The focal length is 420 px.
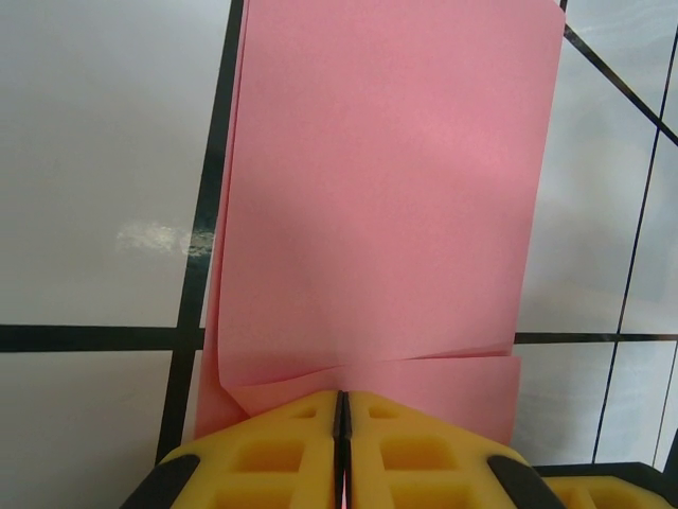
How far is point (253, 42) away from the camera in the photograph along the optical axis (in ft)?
0.239

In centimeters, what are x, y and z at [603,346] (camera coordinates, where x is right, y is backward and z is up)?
(11.8, -18.4, -4.0)

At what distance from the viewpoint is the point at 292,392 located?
0.087 meters

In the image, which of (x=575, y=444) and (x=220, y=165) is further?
(x=575, y=444)

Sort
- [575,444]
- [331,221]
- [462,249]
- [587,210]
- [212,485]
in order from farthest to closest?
1. [575,444]
2. [587,210]
3. [462,249]
4. [331,221]
5. [212,485]

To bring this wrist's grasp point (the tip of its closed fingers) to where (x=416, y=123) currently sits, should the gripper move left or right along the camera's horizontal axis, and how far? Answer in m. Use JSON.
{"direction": "right", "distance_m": 0.017}

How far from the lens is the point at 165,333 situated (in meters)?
0.071

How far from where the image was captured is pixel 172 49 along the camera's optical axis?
65 mm

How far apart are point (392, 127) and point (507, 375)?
0.092 meters

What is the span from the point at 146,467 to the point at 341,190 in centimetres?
6.3

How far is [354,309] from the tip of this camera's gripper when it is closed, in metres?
0.023

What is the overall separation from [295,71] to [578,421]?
0.605 feet

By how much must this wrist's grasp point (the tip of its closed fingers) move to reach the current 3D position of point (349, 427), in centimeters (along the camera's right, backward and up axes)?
(0.1, 2.1, 0.4)

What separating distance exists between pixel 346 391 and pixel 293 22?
0.240 feet

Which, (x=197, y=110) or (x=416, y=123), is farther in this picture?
(x=416, y=123)

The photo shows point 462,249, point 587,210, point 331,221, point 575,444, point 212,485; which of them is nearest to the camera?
point 212,485

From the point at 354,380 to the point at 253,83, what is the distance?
0.218ft

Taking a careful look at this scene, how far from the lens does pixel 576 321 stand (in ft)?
0.541

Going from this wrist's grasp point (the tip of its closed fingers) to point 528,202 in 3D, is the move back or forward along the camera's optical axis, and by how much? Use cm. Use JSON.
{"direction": "forward", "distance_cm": 3.9}

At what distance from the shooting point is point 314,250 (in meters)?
0.086

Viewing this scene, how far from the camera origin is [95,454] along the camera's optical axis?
66 mm

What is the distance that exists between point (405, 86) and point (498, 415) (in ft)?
0.351

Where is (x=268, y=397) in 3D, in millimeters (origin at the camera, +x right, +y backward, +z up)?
(-14, -84, -28)

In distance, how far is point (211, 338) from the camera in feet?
0.247

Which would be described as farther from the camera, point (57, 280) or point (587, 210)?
point (587, 210)

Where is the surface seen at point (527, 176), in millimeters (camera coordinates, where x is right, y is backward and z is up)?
(59, -130, 25)

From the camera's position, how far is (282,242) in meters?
0.081
